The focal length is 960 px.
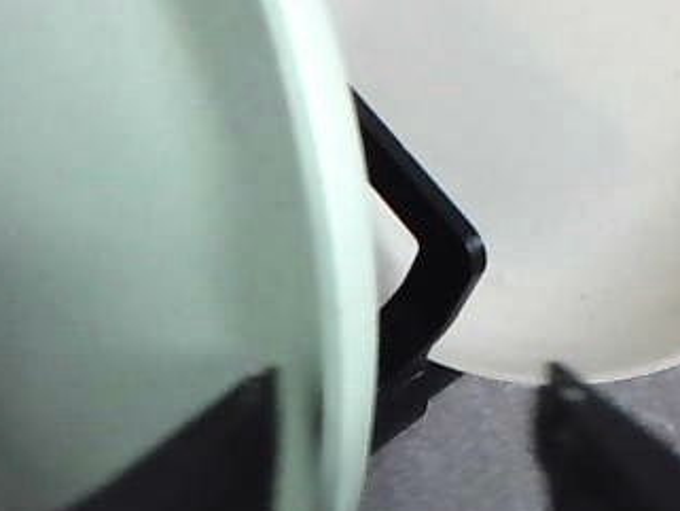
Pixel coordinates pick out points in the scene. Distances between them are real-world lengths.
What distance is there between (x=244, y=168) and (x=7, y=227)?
5.8cm

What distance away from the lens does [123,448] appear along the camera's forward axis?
0.170 meters

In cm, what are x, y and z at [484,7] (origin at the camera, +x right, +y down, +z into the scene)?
(3.7, -6.4, 24.4)

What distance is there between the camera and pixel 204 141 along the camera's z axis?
14.9 centimetres

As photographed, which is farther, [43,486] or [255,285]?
[43,486]

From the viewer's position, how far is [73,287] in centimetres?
17.2

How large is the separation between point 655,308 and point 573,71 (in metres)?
0.061

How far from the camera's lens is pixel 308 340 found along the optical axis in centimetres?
13.5

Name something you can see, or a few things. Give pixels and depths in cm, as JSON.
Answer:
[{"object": "beige plate", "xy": [630, 11], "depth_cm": 22.0}]

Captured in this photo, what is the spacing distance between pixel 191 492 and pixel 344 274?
3.4 cm

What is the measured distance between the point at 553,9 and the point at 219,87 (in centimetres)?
11.8

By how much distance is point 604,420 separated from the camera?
11.1 cm

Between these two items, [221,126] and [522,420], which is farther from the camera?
[522,420]

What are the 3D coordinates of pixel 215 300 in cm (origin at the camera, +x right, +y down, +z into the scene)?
(-2.0, 0.7, 15.4)

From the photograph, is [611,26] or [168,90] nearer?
[168,90]

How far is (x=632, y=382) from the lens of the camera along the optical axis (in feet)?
0.951

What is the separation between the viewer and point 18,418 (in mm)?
189

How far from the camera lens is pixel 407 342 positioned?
241 mm
